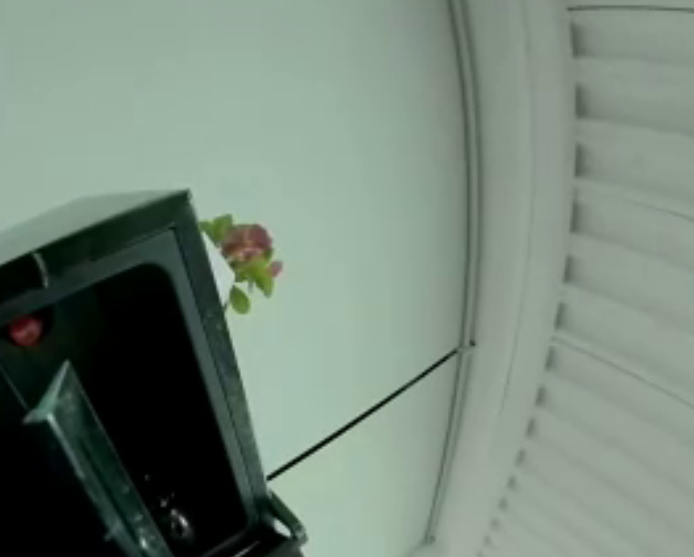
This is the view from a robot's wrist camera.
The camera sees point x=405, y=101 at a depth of 145 centimetres.
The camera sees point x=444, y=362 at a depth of 208 centimetres.
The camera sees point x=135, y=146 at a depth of 82 centimetres.
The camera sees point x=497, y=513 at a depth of 277 centimetres.
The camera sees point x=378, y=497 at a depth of 204 centimetres.
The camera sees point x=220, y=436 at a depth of 32 centimetres.
